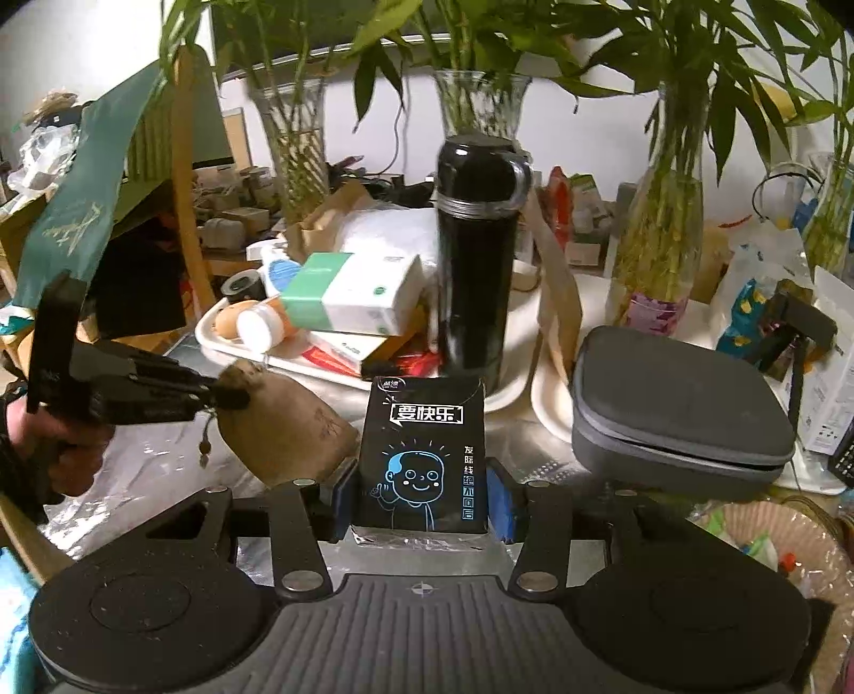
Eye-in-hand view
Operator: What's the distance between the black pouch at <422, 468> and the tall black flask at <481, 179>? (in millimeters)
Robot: 208
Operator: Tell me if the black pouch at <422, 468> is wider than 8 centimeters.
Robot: No
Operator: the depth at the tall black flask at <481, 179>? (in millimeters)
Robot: 250
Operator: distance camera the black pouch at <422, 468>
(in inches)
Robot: 4.9
